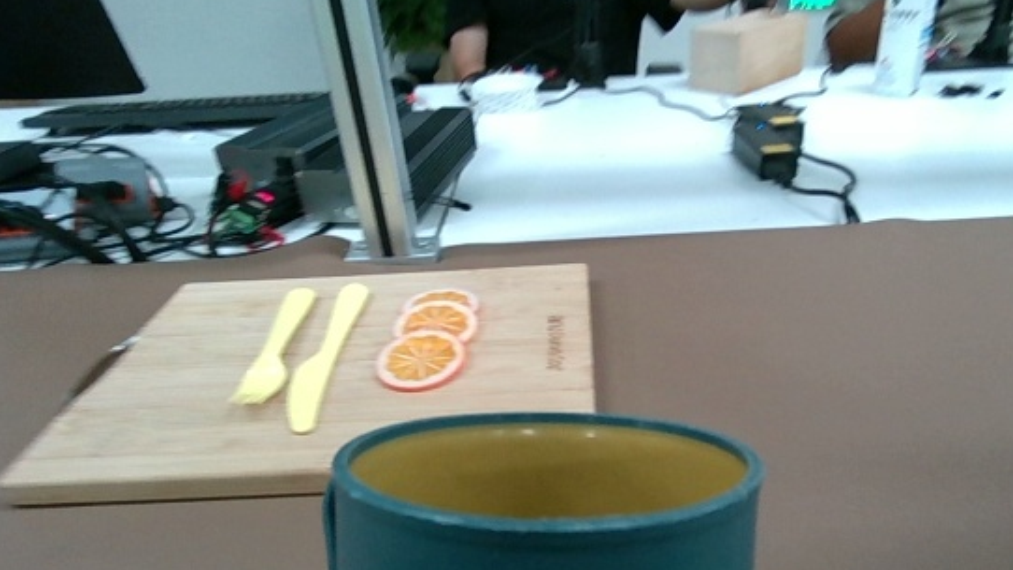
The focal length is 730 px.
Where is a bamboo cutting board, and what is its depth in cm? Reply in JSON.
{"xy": [156, 432], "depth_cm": 42.1}
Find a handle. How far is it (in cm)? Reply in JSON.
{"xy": [298, 301], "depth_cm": 53.7}
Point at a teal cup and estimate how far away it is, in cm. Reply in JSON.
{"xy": [542, 569], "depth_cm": 9.7}
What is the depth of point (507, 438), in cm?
15.6
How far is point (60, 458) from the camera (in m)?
0.405
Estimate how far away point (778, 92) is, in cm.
111.1
